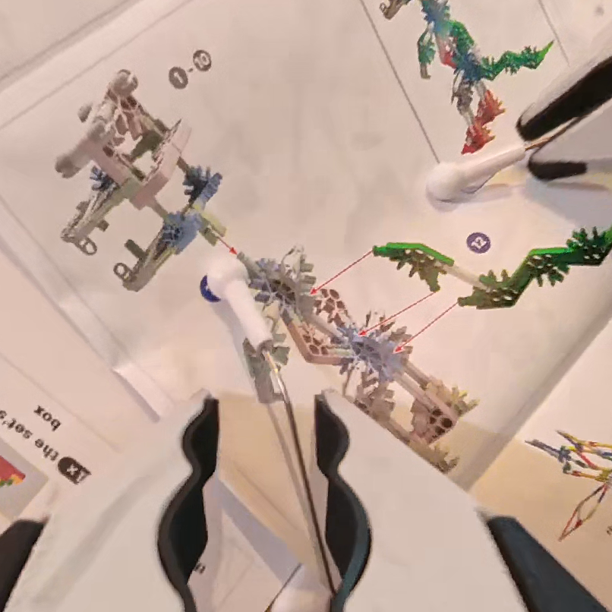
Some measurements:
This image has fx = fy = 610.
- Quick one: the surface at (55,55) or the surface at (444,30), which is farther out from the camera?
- the surface at (444,30)
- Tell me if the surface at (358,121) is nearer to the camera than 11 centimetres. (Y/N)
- N
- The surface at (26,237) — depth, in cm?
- 14.0 centimetres
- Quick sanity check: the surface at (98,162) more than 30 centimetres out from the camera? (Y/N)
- N
